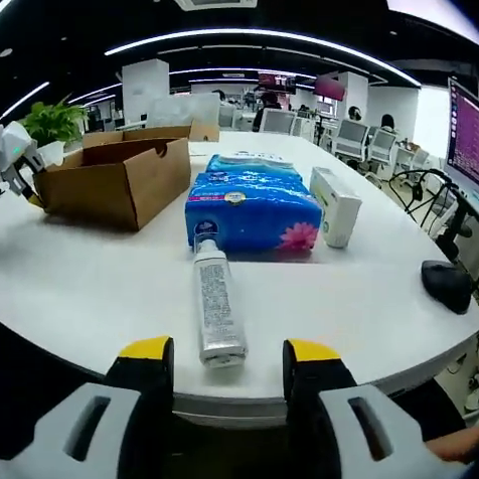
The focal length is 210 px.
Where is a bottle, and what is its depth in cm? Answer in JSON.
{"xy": [217, 307], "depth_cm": 12.7}
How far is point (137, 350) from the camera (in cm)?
8.8
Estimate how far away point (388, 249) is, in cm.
22.7
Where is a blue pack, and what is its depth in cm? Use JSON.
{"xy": [252, 203], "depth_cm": 19.3}
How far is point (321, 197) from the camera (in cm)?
24.8
